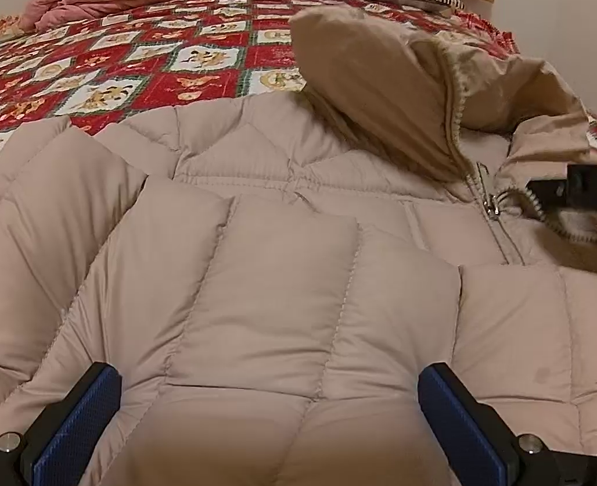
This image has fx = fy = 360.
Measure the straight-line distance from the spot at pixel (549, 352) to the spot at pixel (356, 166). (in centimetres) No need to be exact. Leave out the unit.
12

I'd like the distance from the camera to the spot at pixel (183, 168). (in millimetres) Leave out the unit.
156

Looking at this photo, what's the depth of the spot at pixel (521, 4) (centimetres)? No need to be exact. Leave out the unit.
116

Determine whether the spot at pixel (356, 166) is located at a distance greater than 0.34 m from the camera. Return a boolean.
false

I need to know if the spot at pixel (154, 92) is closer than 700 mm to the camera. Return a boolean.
true

